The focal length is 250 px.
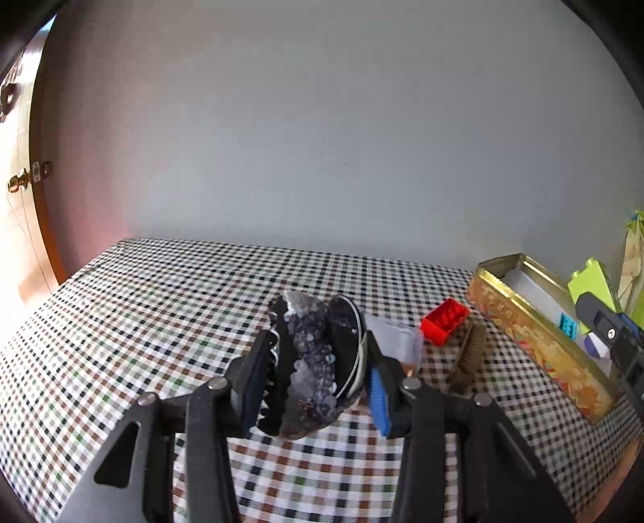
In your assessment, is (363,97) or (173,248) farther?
(173,248)

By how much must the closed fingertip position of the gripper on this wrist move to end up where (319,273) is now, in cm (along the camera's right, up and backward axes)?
(0.4, 3.2, -18.7)

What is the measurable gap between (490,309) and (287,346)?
0.880ft

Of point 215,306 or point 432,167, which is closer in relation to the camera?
point 215,306

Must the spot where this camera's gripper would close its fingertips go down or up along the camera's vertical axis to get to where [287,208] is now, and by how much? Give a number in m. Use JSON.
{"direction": "up", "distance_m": 0.131}

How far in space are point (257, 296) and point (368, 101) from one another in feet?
0.961

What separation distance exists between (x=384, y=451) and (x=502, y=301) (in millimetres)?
219

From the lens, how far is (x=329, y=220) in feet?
1.207

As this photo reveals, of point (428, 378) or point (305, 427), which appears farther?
point (428, 378)

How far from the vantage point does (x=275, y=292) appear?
10.78 inches

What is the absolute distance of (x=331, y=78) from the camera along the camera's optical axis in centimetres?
26.4

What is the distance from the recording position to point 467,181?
1.004ft

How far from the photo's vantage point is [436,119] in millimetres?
271

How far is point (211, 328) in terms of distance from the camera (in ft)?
0.701

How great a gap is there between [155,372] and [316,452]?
0.459 ft

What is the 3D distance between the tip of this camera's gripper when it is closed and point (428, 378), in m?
0.119

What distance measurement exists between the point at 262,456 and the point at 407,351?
13.5cm

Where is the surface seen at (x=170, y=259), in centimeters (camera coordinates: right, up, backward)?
(-22.1, 1.9, -32.5)

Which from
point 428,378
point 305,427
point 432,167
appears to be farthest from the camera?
point 432,167

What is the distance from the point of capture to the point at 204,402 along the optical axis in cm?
6.4

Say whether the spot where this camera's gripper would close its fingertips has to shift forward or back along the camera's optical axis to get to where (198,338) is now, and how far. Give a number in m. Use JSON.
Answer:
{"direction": "forward", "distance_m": 0.071}

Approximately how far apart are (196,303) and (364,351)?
8.12 inches

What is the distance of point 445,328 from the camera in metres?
0.211

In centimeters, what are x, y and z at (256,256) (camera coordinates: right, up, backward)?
(-8.7, 2.1, -34.9)

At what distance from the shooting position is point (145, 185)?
0.375m

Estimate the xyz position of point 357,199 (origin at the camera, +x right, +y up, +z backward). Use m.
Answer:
(0.059, 0.105, -0.347)

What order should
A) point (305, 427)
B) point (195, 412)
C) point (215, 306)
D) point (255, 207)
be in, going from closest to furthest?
point (195, 412), point (305, 427), point (215, 306), point (255, 207)
